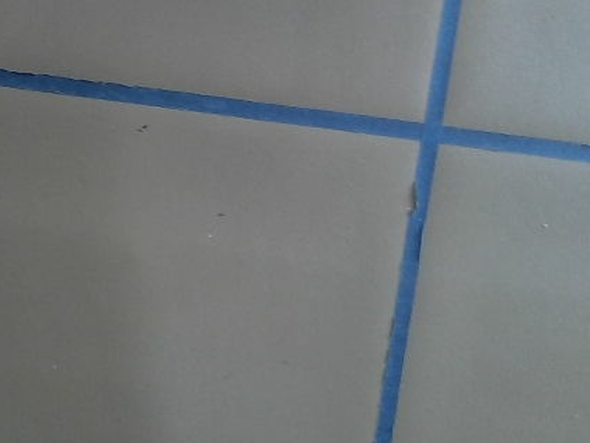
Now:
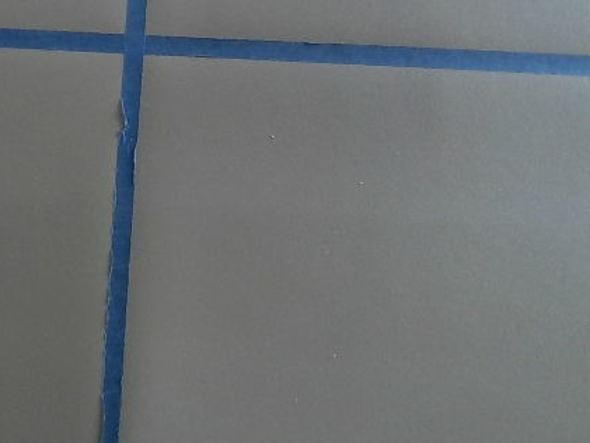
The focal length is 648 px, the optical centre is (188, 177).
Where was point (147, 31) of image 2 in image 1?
[444, 122]
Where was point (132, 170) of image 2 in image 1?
[419, 247]
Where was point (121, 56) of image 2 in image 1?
[418, 143]
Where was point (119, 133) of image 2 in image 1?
[410, 213]
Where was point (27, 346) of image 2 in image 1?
[311, 396]
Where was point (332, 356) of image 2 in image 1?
[575, 418]
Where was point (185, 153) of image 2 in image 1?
[467, 235]
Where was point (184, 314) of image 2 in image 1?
[452, 376]
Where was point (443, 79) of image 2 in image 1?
out of view
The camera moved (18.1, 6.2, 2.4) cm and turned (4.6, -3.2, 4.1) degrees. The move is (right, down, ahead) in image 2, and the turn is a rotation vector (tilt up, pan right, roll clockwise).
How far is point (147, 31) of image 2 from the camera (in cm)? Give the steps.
Same point in image 1: (444, 122)
Lens distortion: small
Corrected for the turn = (444, 122) rotated by (-4.6, 3.2, -4.1) degrees = (483, 154)
Disparity in x = 483 - 147 = 336 px
Pixels from centre = 483 - 188 = 295 px
Depth = (focal length * move right - pixels from centre * move ahead) / disparity = (648 * 18.1 - 295 * 2.4) / 336 = (11728.8 - 708) / 336 = 11020.8 / 336 = 32.8 cm
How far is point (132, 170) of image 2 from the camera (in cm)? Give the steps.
Same point in image 1: (419, 247)
Lens distortion: small
Corrected for the turn = (419, 247) rotated by (-4.6, 3.2, -4.1) degrees = (470, 284)
Disparity in x = 470 - 132 = 338 px
Pixels from centre = 470 - 188 = 282 px
Depth = (focal length * move right - pixels from centre * move ahead) / disparity = (648 * 18.1 - 282 * 2.4) / 338 = (11728.8 - 676.8) / 338 = 11052 / 338 = 32.7 cm
